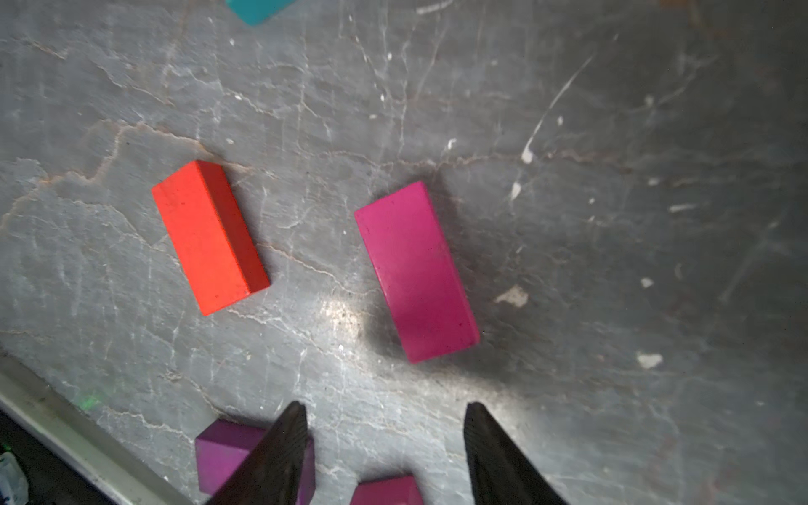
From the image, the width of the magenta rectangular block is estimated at 2.9cm.
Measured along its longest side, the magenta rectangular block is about 6.0cm.
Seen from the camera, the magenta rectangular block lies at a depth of 10.7cm.
